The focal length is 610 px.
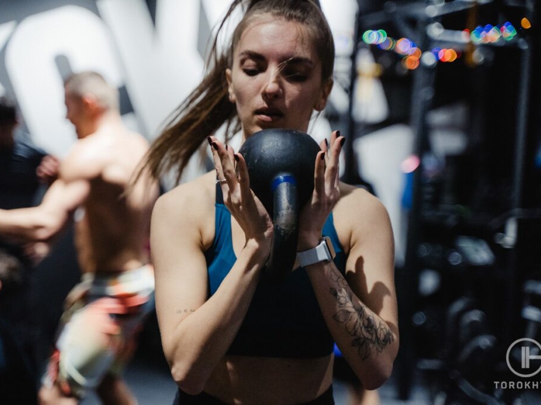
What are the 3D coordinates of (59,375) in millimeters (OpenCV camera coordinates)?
(-925, 759, 2683)

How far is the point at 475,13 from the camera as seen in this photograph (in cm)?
407

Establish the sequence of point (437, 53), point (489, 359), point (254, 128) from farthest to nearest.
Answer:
point (437, 53) > point (489, 359) > point (254, 128)

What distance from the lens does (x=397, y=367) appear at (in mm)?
4901

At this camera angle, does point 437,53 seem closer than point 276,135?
No

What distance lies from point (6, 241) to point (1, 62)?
1472mm

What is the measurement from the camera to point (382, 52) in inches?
243

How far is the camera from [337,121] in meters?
5.74

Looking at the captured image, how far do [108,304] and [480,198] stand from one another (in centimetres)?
409

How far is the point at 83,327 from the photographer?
272 centimetres

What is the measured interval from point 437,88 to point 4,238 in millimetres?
5143

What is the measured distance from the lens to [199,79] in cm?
464

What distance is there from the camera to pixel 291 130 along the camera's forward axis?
117 cm

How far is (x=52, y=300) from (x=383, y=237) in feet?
10.9

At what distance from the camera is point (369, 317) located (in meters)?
1.29

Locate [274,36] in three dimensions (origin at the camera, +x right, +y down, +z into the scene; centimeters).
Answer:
(1, -37, 137)

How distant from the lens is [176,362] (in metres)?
1.24

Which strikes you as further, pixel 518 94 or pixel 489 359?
pixel 518 94

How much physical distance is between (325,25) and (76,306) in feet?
6.39

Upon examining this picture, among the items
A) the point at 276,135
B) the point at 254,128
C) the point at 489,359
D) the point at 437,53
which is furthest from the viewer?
the point at 437,53

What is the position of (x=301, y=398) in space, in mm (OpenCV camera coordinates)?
(73, 452, 1417)

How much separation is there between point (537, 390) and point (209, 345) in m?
2.50

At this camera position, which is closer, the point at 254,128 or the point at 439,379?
the point at 254,128
